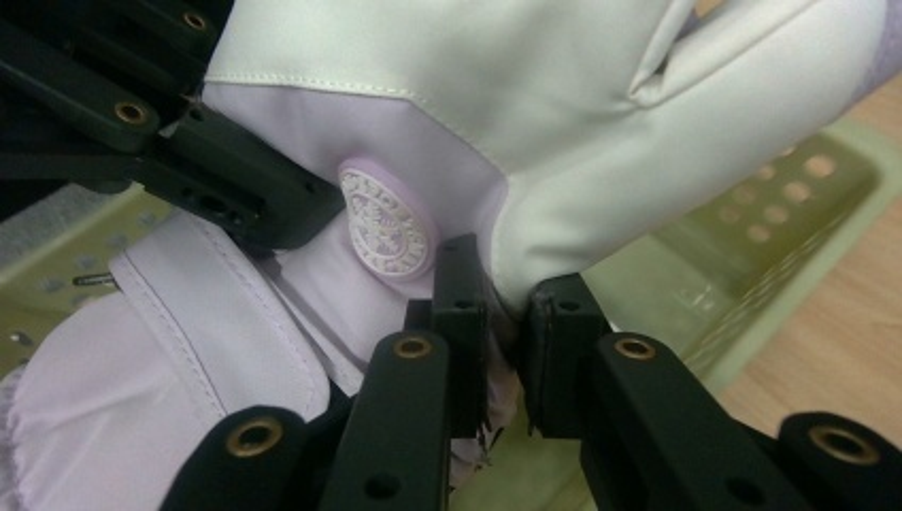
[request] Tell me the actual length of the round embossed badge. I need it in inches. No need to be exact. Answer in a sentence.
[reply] It's about 1 inch long.
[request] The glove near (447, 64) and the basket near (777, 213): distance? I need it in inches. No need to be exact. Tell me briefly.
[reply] Just about 8 inches.
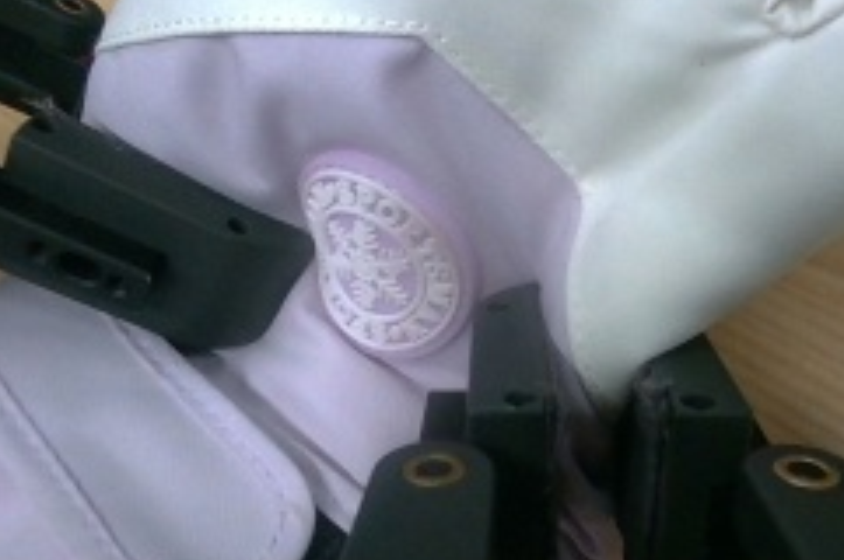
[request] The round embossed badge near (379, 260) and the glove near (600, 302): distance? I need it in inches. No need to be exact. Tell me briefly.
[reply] Just about 1 inch.
